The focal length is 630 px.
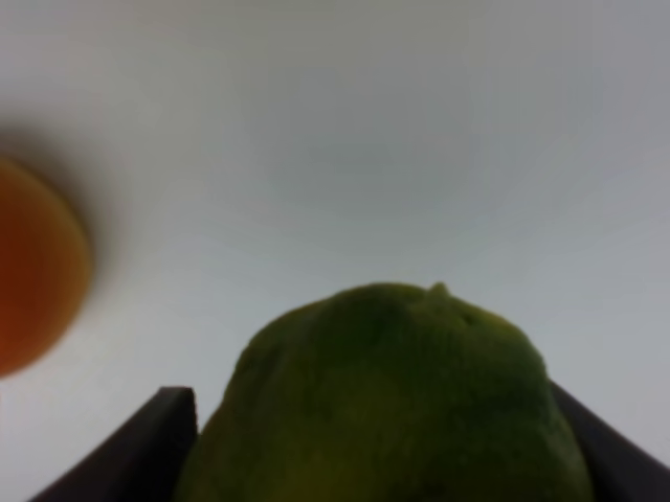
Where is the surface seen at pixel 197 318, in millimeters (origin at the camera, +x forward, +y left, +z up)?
(208, 45, -21)

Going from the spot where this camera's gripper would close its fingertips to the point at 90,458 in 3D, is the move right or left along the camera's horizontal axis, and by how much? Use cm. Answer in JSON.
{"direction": "left", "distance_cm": 4.4}

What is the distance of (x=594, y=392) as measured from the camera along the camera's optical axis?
0.701ft

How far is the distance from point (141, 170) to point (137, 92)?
23 millimetres

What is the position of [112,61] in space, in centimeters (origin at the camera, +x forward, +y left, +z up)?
(18.3, 6.3, 5.6)

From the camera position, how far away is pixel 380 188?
0.635 ft

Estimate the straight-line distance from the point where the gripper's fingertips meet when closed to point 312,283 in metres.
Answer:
0.088

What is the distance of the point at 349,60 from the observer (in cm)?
18.1

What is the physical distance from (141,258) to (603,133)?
0.146m

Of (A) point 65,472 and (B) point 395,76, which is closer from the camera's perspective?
(A) point 65,472

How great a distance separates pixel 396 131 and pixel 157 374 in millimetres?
114

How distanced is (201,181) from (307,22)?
0.056 meters

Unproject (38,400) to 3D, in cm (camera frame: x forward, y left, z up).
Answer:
(21.9, 10.1, -5.0)

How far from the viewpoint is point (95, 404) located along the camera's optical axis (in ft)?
0.350

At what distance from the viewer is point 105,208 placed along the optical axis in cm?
19.7

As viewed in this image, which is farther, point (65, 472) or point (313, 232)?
point (313, 232)

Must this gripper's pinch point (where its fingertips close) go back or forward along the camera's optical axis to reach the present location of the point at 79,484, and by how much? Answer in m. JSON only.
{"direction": "back", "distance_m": 0.022}

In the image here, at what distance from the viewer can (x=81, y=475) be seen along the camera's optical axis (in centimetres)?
9.9

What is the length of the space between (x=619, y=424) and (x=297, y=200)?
0.115 meters

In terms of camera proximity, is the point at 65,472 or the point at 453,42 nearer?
the point at 65,472

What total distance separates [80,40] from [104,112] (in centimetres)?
2.1

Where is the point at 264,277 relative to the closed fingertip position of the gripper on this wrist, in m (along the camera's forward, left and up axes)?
(0.084, 0.027, 0.023)

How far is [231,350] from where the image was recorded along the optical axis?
0.212 meters

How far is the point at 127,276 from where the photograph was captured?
20.4cm

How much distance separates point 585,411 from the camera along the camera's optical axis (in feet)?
0.377
